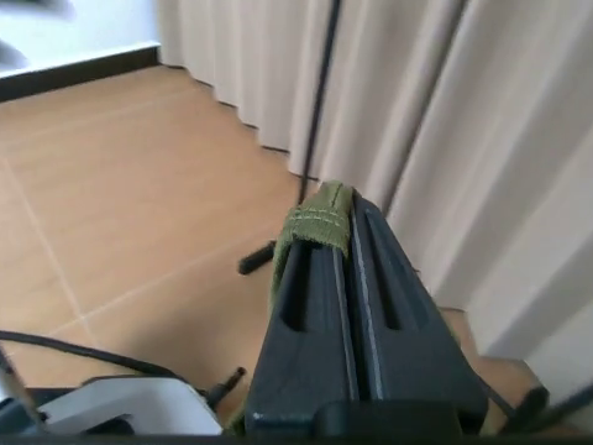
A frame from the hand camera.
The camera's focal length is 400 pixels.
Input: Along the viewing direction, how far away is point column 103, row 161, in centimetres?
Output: I'd estimate 135.9 centimetres.
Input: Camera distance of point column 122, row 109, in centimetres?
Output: 152.7 centimetres or so.
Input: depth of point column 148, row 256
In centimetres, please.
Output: 114.7 centimetres from the camera.
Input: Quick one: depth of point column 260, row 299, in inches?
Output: Estimated at 42.4 inches.
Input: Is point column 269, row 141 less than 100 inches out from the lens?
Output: Yep
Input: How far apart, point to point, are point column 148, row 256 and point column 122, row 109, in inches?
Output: They're about 26.9 inches apart.
